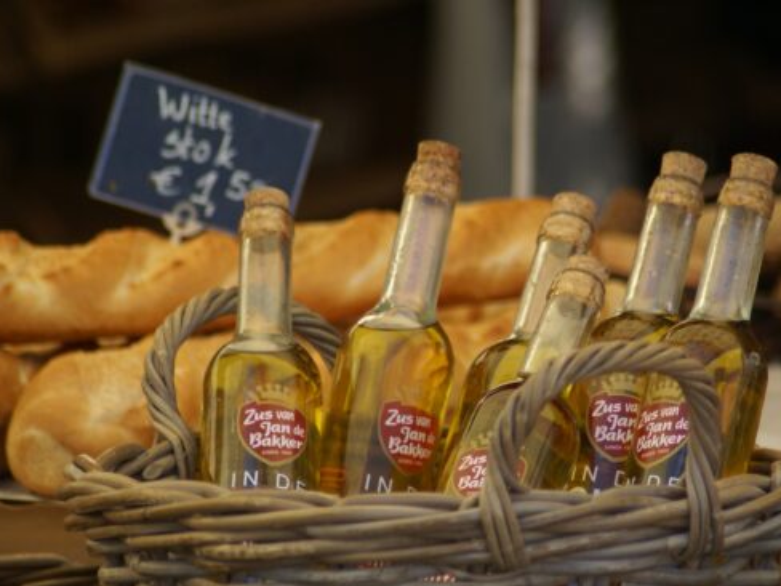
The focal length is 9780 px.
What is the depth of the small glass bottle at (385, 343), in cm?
499.0
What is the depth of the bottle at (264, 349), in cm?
497.0
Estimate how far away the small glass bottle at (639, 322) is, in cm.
500.0
